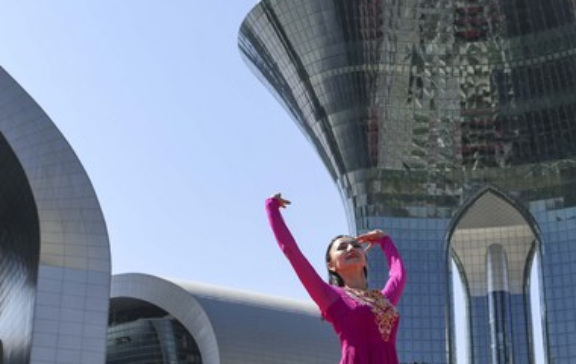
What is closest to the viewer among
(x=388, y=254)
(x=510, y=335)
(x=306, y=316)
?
(x=388, y=254)

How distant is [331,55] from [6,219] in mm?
22316

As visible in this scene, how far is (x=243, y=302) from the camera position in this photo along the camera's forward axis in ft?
166

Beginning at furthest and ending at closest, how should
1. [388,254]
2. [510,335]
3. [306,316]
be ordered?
[510,335]
[306,316]
[388,254]

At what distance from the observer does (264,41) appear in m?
54.4

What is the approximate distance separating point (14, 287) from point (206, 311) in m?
12.0

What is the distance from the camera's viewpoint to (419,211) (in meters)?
56.4

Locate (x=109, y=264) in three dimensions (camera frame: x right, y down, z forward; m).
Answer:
(-6.33, 2.98, 34.12)

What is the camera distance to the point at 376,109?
179ft

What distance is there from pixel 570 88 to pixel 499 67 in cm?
428

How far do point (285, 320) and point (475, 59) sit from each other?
18.7m

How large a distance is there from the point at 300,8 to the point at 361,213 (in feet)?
41.0

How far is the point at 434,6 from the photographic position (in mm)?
52679

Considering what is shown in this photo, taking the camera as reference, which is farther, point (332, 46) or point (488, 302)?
point (488, 302)

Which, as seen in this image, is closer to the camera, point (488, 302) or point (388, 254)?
point (388, 254)

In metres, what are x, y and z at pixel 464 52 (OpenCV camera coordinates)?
(10.22, -7.47, 54.07)

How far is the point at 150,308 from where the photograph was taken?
52.6 m

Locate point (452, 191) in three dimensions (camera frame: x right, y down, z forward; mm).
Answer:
(10100, 596, 56996)

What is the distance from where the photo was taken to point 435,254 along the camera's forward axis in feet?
182

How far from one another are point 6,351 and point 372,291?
1414 inches

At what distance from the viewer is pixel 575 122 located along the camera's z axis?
54.2m

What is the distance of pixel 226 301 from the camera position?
49.9 m

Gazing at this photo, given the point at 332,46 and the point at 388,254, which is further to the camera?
the point at 332,46
